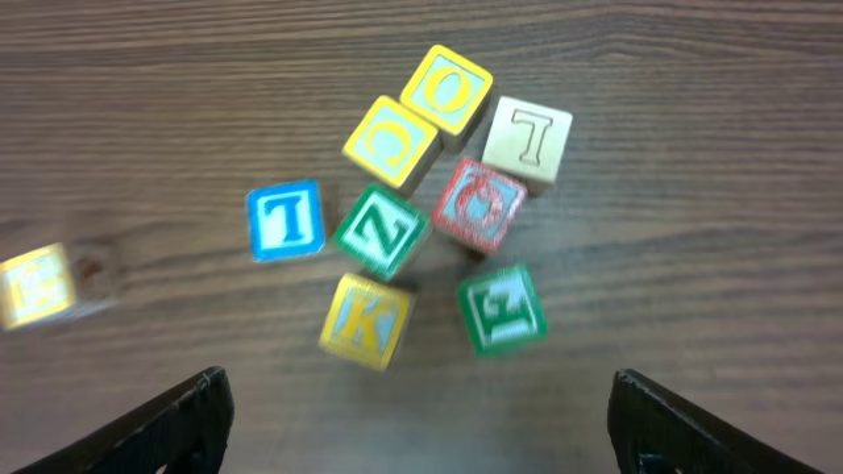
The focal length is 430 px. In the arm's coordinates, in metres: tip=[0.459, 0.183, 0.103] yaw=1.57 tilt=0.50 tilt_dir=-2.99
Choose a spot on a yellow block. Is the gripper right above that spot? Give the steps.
Yellow block: at (370, 307)
Spot straight below the gripper: (436, 326)
Offset right in the image ≈ -0.026 m
Offset up in the image ≈ 0.011 m
Image right, in the arm's axes = (cos(yaw), sin(yaw)) = (cos(1.57), sin(1.57)) = (0.001, 1.000)
Image up, in the arm's axes = (-sin(yaw), cos(yaw)) = (-1.000, 0.001)
Move = offset right × image right + offset up × image up = -0.026 × (0.001, 1.000) + 0.011 × (-1.000, 0.001) = (-0.011, -0.026) m
Goal = tip + move = (0.459, 0.183) + (-0.011, -0.026) = (0.448, 0.157) m
Distance to move = √((-0.011)² + (-0.026)²) = 0.028 m
Lined up (within 0.02 m)? 0.028 ≥ 0.02, so no
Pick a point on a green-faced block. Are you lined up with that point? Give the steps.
Green-faced block: at (498, 298)
Spot straight below the gripper: (436, 326)
Offset right in the image ≈ 0.025 m
Offset up in the image ≈ 0.015 m
Image right, in the arm's axes = (cos(yaw), sin(yaw)) = (cos(1.57), sin(1.57)) = (0.001, 1.000)
Image up, in the arm's axes = (-sin(yaw), cos(yaw)) = (-1.000, 0.001)
Move = offset right × image right + offset up × image up = 0.025 × (0.001, 1.000) + 0.015 × (-1.000, 0.001) = (-0.015, 0.025) m
Goal = tip + move = (0.459, 0.183) + (-0.015, 0.025) = (0.444, 0.208) m
Distance to move = √((-0.015)² + 0.025²) = 0.029 m
Lined up (within 0.02 m)? 0.029 ≥ 0.02, so no
